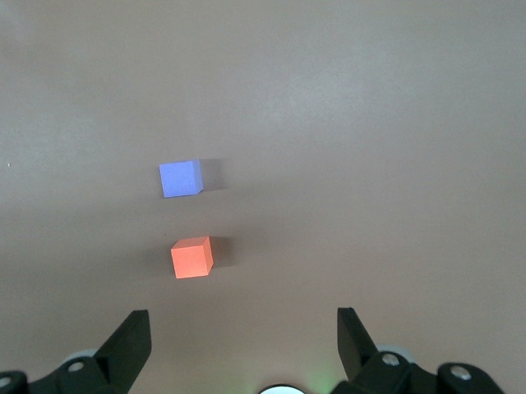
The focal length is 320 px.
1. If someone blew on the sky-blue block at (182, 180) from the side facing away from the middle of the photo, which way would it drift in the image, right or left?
right
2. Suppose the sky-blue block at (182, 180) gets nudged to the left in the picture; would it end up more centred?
no
